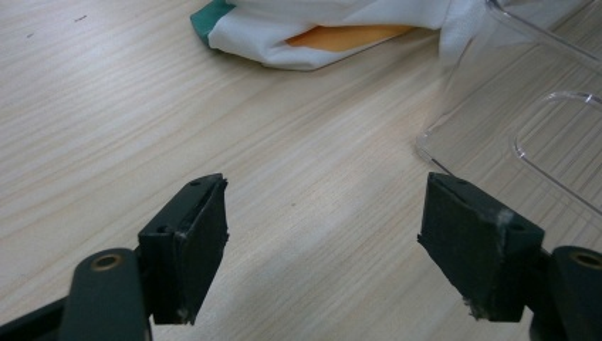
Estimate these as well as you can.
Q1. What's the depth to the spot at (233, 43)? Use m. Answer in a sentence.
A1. The spot at (233, 43) is at a depth of 0.175 m.

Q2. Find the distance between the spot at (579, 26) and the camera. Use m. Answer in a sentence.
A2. The z-distance from the camera to the spot at (579, 26) is 0.220 m.

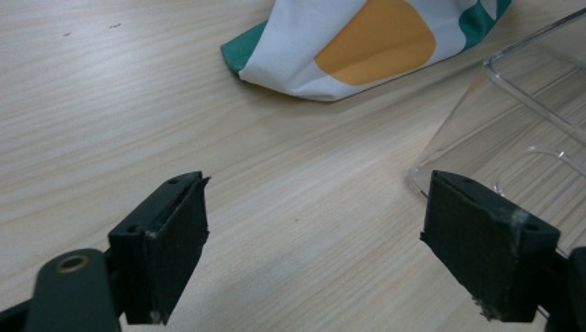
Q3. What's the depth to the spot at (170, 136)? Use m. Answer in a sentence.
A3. The spot at (170, 136) is at a depth of 0.174 m.

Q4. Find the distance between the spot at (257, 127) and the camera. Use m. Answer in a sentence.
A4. The z-distance from the camera to the spot at (257, 127) is 0.187 m.

